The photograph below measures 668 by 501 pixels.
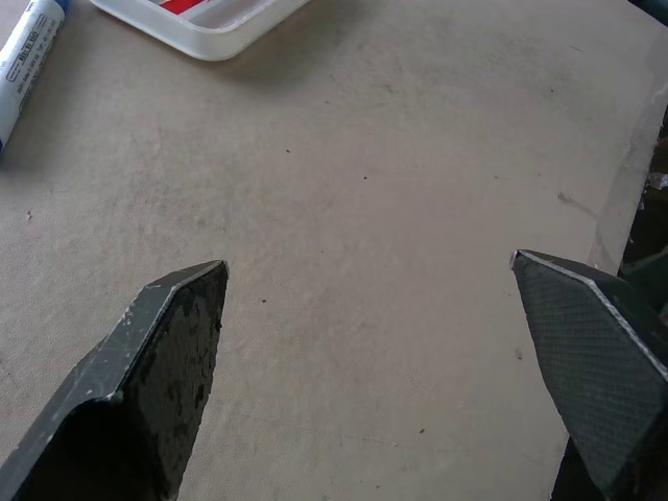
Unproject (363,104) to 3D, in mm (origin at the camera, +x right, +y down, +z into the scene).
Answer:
(15, -81, 227)

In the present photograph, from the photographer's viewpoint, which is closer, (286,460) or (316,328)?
(286,460)

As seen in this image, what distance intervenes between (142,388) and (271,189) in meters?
0.12

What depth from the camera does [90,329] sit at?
121 mm

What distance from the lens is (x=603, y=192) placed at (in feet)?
0.89

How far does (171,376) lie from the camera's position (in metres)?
0.07

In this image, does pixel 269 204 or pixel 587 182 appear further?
pixel 587 182

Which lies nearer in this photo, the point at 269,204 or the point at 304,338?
the point at 304,338

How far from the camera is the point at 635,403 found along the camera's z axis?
0.06 meters

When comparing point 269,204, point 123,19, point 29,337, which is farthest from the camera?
point 123,19

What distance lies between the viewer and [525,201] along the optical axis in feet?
0.76

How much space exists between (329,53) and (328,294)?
0.16 meters

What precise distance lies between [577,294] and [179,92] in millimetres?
182

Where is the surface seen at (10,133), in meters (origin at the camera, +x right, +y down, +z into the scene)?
(-0.123, -0.045, 0.154)

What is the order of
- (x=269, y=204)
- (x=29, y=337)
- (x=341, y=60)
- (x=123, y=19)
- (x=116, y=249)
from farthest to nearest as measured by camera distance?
1. (x=341, y=60)
2. (x=123, y=19)
3. (x=269, y=204)
4. (x=116, y=249)
5. (x=29, y=337)

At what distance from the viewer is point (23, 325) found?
11.6cm

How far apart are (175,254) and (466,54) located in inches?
10.68

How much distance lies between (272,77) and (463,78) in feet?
0.48

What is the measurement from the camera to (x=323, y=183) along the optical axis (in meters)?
0.18

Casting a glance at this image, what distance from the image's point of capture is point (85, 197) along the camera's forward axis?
0.15 m

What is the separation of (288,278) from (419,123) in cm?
13.5

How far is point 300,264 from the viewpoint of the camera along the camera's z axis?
15.7cm

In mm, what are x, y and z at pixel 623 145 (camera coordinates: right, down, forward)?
(226, -83, 321)
